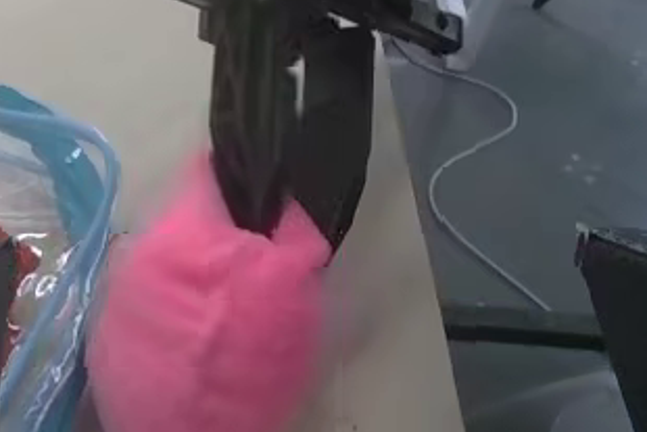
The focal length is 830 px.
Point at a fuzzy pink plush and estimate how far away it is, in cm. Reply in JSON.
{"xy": [205, 337], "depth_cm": 18.8}
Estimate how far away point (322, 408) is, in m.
0.23
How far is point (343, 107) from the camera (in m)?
0.24
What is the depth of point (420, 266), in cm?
27.6
